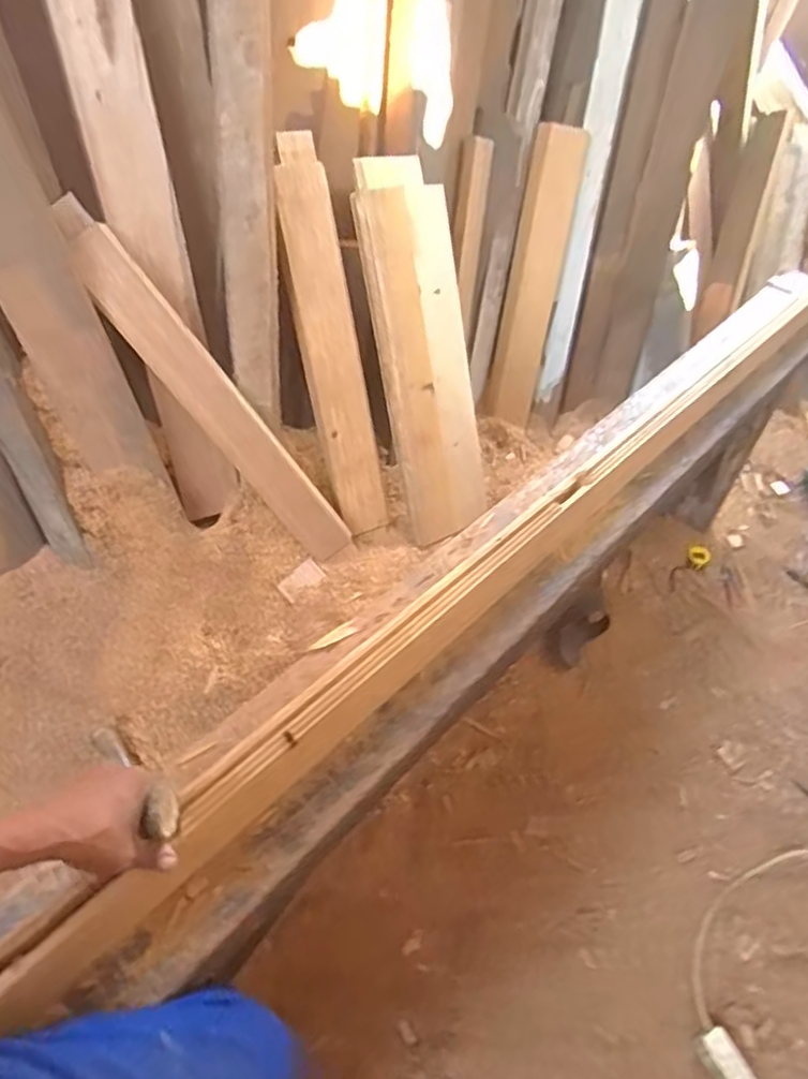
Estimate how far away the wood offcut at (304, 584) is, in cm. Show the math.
Endpoints: (283, 598), (320, 566)
Actual size ≈ 8.9 cm
Size in pixels = √((320 - 283)² + (598 - 566)²) = 49 px
Focal length ≈ 670 px
Distance = focal length × actual size / size in pixels = 670 × 8.9 / 49 = 121.7 cm
